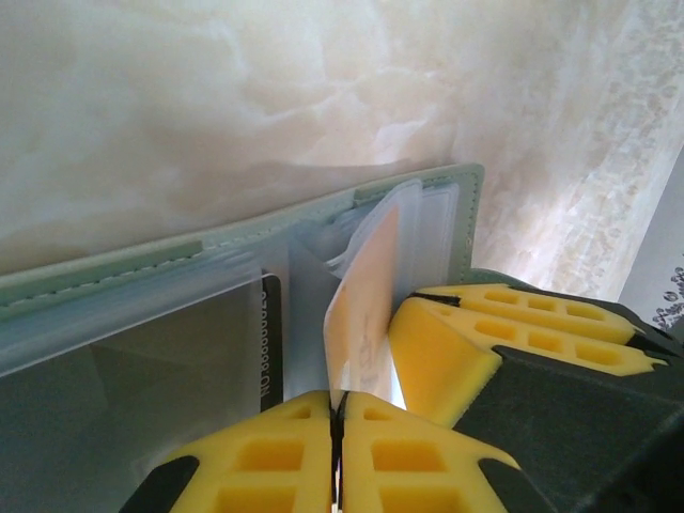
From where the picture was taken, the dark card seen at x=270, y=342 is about 101 mm away.
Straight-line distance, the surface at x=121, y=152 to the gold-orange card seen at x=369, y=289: 70 mm.
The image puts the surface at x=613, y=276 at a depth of 428 mm.
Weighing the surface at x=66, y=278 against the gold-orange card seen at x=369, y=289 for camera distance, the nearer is the surface at x=66, y=278.
